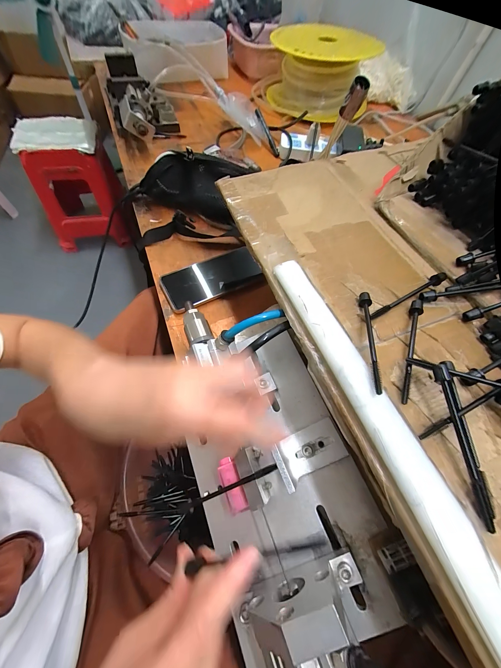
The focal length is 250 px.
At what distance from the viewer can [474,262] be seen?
241 mm

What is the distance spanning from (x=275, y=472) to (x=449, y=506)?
0.145 metres

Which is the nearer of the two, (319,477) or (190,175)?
(319,477)

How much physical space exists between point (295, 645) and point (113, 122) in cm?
94.2

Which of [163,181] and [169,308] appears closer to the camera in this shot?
[169,308]

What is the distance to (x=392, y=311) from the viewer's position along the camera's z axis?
0.228 m

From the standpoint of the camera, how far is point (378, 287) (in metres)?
0.245

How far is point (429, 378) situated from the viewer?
200mm

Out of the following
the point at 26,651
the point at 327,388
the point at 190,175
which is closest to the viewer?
the point at 327,388

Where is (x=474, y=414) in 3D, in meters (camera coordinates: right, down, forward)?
(0.168, 0.060, 0.186)

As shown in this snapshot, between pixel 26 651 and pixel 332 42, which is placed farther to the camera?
pixel 332 42

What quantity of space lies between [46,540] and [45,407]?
19.2 cm

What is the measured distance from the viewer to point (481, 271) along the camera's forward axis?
229mm

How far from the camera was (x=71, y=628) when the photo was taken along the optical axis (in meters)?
0.271

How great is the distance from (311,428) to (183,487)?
0.315 m

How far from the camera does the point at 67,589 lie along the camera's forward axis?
0.907 ft

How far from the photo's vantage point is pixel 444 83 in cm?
71.9

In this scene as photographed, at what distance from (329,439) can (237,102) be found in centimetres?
78.3

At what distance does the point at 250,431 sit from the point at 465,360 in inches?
8.10

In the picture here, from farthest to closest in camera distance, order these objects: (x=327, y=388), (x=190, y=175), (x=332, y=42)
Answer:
1. (x=332, y=42)
2. (x=190, y=175)
3. (x=327, y=388)

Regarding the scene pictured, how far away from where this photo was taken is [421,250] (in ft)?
0.877

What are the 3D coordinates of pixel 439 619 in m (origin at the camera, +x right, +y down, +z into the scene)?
(0.135, 0.204, 0.177)

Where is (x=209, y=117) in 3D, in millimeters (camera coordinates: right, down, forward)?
(-124, -651, 744)
